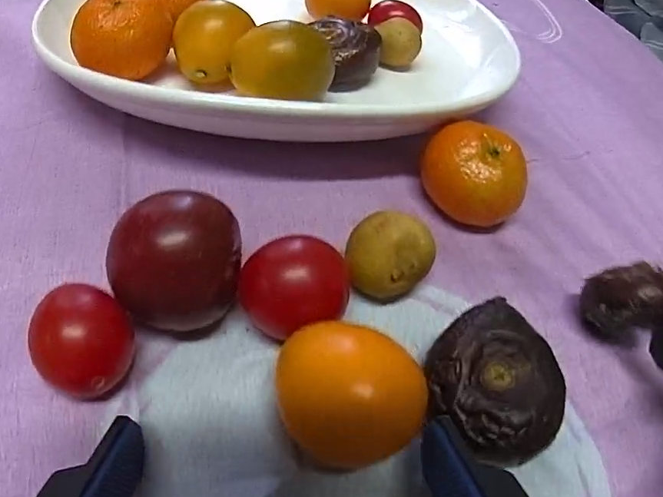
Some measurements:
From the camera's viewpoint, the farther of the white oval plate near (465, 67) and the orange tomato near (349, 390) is the white oval plate.
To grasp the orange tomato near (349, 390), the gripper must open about 36 mm.
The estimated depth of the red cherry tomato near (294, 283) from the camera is 124 mm.
